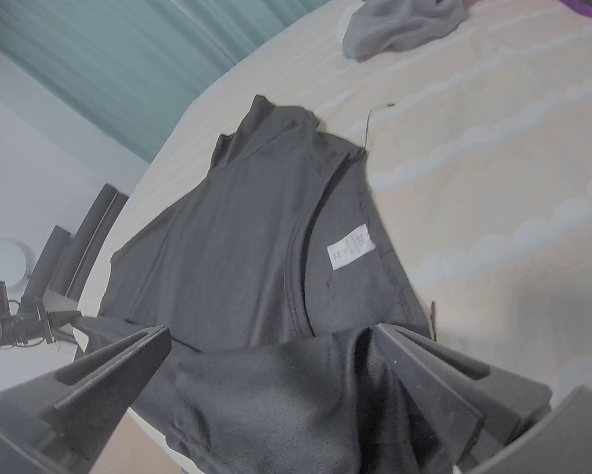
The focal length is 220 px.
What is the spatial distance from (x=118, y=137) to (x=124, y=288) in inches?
93.37

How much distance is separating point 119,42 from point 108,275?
1.725 m

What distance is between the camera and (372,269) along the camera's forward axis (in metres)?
0.136

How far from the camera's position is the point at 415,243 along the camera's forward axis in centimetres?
13.1

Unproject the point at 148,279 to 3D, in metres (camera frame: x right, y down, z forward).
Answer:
(-0.229, 0.070, 0.302)

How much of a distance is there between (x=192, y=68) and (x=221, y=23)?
40.3 cm

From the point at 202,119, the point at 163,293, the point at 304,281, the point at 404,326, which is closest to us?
the point at 404,326

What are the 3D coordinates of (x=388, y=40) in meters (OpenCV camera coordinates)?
(0.132, -0.252, 0.222)

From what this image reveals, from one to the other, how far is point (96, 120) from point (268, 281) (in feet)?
8.783

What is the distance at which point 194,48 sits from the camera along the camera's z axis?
1064 mm

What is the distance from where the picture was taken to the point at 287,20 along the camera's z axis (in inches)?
36.74

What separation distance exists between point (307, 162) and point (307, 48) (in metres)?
0.439

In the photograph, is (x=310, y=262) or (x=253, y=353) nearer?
(x=253, y=353)

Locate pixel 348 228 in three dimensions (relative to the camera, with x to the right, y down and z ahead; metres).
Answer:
(0.038, -0.006, 0.160)

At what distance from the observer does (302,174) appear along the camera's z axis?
21.2 centimetres

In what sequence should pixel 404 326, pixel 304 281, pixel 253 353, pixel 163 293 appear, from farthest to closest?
pixel 163 293, pixel 304 281, pixel 253 353, pixel 404 326

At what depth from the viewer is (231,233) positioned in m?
0.236

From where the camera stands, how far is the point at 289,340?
0.141m

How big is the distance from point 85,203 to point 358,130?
99.31 inches

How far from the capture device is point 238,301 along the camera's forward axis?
184 mm

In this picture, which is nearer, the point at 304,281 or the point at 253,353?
the point at 253,353

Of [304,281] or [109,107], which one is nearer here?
[304,281]

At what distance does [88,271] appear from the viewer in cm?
150.3
